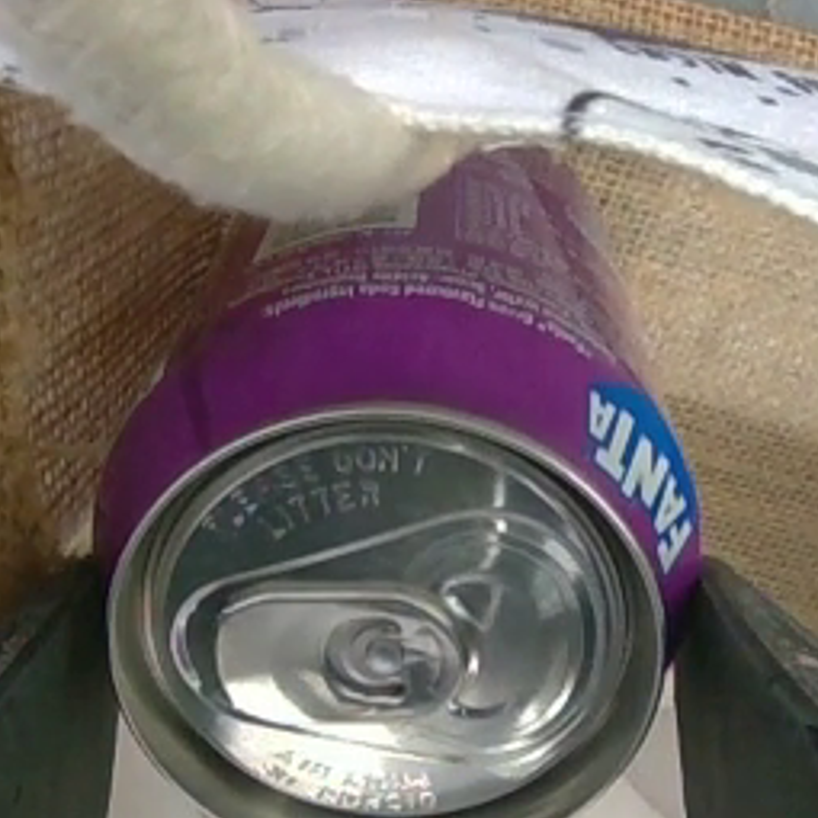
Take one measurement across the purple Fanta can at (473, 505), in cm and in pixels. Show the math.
True span ~ 6.1 cm
Edge pixels: (113, 622), (675, 440)
Apparent span = sqrt((675 - 113)**2 + (622 - 440)**2) = 591 px
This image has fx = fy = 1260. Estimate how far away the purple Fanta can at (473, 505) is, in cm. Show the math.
Distance = focal length * true span / apparent span = 1260 * 6.1 / 591 = 13.0 cm
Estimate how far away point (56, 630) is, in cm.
11.8
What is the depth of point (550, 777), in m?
0.14
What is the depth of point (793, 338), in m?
0.25
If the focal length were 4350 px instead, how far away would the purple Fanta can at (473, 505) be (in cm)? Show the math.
Distance = focal length * true span / apparent span = 4350 * 6.1 / 591 = 44.9 cm
